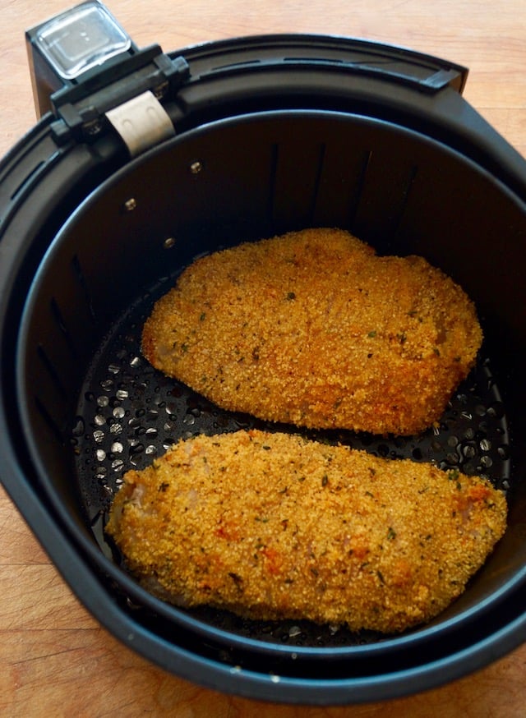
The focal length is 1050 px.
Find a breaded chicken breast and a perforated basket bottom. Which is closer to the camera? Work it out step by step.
Breaded chicken breast: pixel (304, 531), depth ≈ 43.2 cm
Perforated basket bottom: pixel (177, 414), depth ≈ 48.6 cm
Depths: 43.2 < 48.6
Answer: breaded chicken breast
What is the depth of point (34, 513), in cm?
37.2
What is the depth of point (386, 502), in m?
0.444
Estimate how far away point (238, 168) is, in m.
0.470
